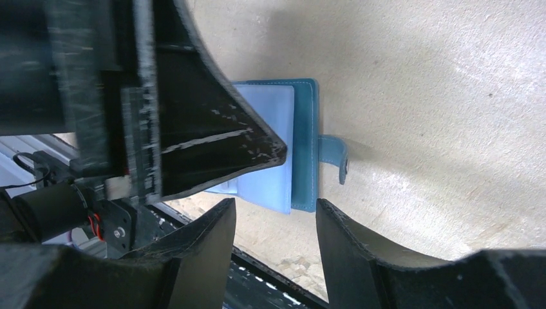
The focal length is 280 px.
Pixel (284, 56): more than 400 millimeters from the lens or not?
no
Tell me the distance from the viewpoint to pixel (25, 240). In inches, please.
11.4 inches
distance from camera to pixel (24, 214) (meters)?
0.303 meters
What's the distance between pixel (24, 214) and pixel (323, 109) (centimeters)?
34.2 centimeters
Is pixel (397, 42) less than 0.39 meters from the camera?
yes
